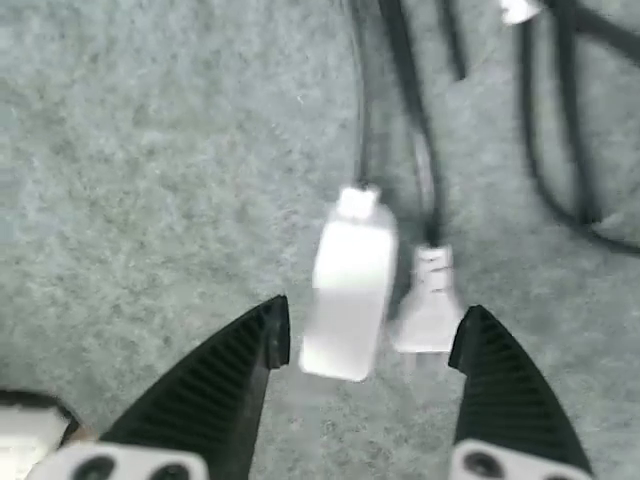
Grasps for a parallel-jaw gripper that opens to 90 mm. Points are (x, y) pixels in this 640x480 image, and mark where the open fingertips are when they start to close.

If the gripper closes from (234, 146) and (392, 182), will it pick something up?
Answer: No

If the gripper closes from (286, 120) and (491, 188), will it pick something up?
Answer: No

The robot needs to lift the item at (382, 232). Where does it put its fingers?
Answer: [[280, 259], [416, 278]]

